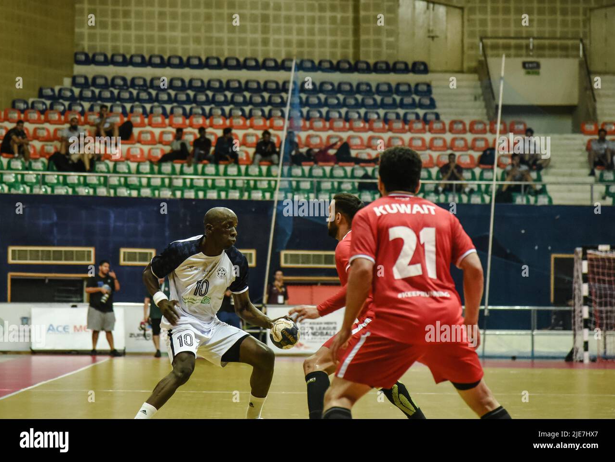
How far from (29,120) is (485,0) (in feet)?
54.2

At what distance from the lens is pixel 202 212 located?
19.2 metres

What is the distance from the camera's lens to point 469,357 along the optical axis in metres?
4.44

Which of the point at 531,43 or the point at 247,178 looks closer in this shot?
the point at 247,178

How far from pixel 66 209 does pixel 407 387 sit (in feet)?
36.3

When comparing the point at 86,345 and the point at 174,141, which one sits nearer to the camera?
the point at 86,345

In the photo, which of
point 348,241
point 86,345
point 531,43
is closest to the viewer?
point 348,241

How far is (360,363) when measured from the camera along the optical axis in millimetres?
4367

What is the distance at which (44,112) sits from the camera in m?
23.7

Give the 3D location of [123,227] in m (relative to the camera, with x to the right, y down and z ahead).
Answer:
(-4.53, -0.09, 19.15)

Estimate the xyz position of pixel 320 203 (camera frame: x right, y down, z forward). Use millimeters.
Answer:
(316, -667, 18578)

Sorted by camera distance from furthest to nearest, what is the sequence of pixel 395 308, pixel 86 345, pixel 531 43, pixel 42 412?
pixel 531 43 → pixel 86 345 → pixel 42 412 → pixel 395 308

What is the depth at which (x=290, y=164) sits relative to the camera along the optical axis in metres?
19.1

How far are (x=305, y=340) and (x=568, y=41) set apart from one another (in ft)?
55.4

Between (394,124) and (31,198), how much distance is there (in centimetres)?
1069

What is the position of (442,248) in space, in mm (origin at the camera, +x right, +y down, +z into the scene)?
(779, 103, 4502)

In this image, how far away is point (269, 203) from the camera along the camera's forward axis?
1942 cm

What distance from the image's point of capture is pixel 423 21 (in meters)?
28.6

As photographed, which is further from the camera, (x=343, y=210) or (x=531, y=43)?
(x=531, y=43)

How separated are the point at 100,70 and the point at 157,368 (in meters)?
16.1

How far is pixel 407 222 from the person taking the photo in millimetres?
4436

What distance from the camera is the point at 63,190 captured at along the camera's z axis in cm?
1925
